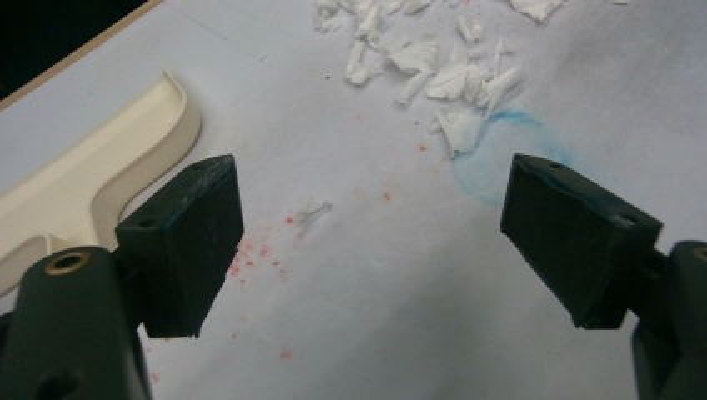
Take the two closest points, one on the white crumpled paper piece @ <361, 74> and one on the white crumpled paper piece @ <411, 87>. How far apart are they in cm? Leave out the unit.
2.2
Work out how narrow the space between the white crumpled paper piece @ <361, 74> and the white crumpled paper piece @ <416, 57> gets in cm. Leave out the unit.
0.9
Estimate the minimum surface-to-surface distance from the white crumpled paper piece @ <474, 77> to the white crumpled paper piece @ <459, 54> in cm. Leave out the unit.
1.0
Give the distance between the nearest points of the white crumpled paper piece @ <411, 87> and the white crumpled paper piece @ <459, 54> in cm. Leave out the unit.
1.3
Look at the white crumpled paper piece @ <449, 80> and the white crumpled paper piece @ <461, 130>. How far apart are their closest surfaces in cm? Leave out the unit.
1.0
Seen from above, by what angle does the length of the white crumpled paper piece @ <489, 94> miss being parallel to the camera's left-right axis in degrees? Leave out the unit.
43
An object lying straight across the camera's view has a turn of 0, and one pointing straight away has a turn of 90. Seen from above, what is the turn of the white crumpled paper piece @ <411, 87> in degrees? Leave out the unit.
52
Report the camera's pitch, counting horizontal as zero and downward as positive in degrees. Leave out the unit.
53
